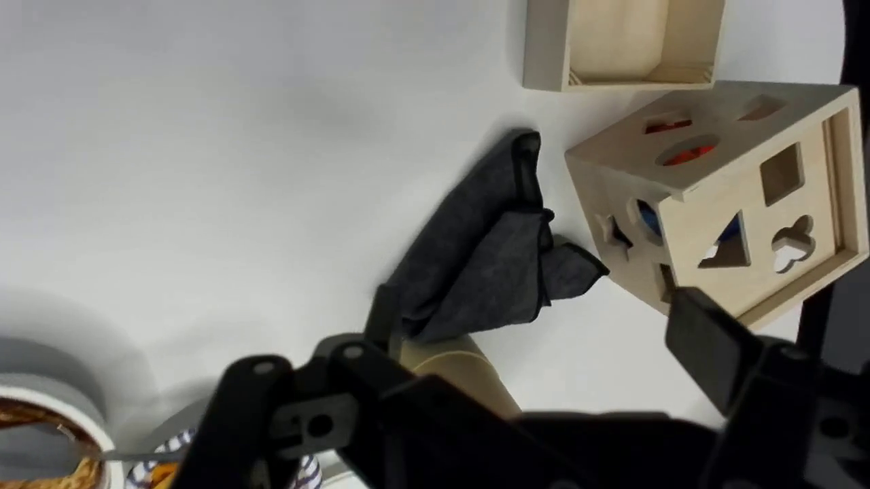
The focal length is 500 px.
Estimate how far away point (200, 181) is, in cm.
35.3
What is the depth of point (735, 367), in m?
0.125
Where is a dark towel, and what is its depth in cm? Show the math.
Pixel: (481, 272)
Endpoints: (450, 192), (517, 323)
Size in the image = √((517 - 450)² + (323 - 192)²) = 147 px
Actual size ≈ 12.4 cm
Depth = focal length · actual size / size in the image = 500 · 12.4 / 147 = 42.2 cm
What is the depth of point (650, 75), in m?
0.415
